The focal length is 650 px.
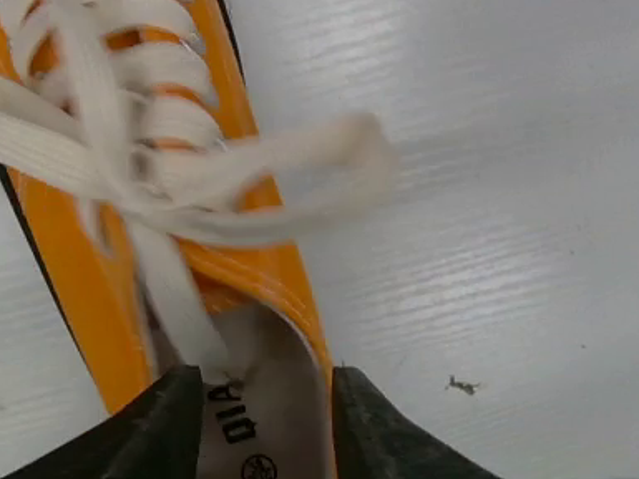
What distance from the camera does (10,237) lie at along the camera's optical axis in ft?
0.742

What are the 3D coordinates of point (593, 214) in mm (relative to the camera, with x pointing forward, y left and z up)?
(258, -106, 9)

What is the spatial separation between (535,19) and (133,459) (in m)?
0.219

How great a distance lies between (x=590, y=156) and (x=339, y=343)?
0.392 ft

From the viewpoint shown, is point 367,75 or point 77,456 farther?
point 367,75

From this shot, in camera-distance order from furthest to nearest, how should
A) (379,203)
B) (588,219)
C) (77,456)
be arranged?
(588,219)
(379,203)
(77,456)

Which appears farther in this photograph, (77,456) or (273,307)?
(273,307)

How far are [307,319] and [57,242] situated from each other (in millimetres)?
64

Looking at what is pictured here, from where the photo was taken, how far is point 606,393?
0.267 m

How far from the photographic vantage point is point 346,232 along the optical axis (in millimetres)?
244

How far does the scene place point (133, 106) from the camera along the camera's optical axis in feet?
0.490

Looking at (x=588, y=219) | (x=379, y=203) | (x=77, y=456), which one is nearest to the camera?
(x=77, y=456)

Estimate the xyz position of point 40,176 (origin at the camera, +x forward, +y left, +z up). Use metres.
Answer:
(0.146, 0.063, 0.014)

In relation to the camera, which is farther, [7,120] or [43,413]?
[7,120]

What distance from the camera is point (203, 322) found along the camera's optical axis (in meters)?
0.152

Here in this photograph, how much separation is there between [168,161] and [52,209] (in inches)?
1.27

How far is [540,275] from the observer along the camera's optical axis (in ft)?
0.846

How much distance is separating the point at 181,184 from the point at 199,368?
44 mm

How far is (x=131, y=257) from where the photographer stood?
149 millimetres

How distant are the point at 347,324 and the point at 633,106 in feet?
0.446

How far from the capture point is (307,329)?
15.9cm

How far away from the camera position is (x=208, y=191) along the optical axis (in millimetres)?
149

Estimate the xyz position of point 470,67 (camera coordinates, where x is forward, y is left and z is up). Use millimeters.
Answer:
(245, -54, 62)
